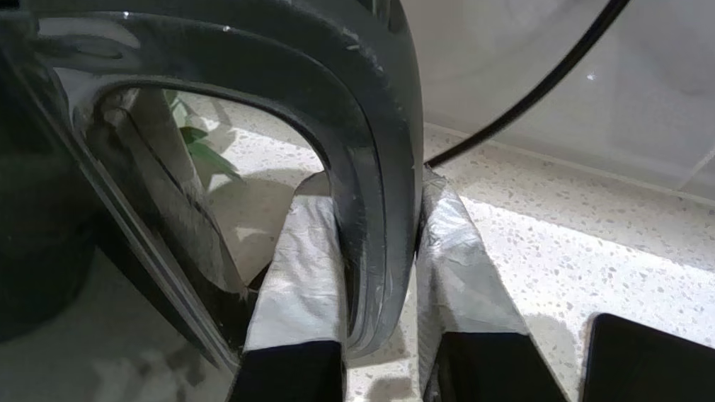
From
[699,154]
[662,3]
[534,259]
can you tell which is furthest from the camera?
[534,259]

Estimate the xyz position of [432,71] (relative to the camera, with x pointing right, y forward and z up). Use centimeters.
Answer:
(4.0, 25.0, 6.9)

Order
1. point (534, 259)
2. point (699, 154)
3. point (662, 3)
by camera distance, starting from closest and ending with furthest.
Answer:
point (662, 3) → point (699, 154) → point (534, 259)

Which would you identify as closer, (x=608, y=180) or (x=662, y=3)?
(x=662, y=3)

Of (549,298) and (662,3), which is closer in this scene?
(662,3)

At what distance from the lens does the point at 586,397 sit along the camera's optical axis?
26.4 centimetres

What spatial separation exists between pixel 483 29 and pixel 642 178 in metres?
0.128

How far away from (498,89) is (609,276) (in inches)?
5.98

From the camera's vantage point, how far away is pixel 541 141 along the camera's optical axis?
10.50 inches

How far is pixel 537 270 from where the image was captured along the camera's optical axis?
304 millimetres

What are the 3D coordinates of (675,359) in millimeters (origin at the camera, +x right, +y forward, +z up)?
(185, 275, -93)

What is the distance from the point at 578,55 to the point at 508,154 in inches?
2.95

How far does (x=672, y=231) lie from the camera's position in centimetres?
28.9

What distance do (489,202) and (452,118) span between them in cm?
7.6

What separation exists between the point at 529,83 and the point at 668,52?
0.058 m

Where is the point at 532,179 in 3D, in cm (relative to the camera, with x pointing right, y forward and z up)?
(10.7, 29.0, 1.3)

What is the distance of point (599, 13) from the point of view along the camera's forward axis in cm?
20.7

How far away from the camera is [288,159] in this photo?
13.57 inches

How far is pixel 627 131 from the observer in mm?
246

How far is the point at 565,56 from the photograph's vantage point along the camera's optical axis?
22.1 centimetres

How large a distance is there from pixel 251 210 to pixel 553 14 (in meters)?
0.222

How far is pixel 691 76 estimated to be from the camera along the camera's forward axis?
0.710 feet

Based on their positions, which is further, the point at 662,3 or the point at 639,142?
the point at 639,142
